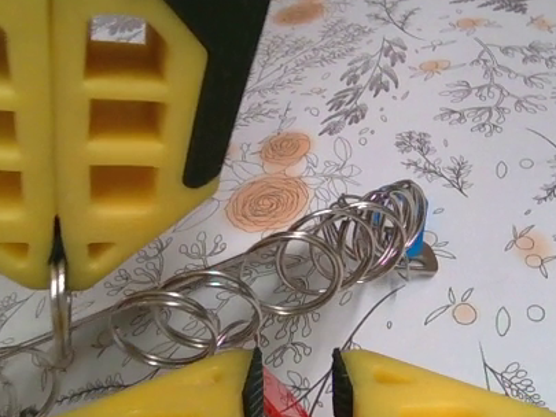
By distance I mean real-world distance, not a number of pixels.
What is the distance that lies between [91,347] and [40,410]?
27 mm

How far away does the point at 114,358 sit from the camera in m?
0.201

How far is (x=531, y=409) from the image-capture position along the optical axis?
0.068 metres

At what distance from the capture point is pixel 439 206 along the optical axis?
0.730 ft

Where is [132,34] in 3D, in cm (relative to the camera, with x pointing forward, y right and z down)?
(44.7, -12.3, -14.7)

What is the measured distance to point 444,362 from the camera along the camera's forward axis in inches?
6.74

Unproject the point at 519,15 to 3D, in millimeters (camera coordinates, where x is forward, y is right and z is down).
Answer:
(330, 154, -123)

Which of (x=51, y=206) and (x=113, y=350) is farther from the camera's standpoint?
(x=113, y=350)

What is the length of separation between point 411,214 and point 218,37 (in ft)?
0.435

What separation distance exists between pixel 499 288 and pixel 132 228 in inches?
5.62

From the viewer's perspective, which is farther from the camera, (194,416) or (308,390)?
(308,390)

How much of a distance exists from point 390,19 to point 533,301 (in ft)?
0.808

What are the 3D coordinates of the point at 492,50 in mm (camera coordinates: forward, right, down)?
(307, 127, -94)

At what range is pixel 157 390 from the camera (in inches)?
3.00

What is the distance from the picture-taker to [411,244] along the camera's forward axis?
186 millimetres

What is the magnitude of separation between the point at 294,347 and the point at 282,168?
10.4cm

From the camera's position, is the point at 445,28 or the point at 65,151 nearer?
the point at 65,151

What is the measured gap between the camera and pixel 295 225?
0.209 meters

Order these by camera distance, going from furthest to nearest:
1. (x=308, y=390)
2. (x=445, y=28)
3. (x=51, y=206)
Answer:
(x=445, y=28) > (x=308, y=390) > (x=51, y=206)

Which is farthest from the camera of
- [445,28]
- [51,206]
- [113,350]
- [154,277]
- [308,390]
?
[445,28]

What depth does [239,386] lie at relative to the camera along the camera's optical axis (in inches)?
3.01

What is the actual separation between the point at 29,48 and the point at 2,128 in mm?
17

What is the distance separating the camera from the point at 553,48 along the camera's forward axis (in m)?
0.294
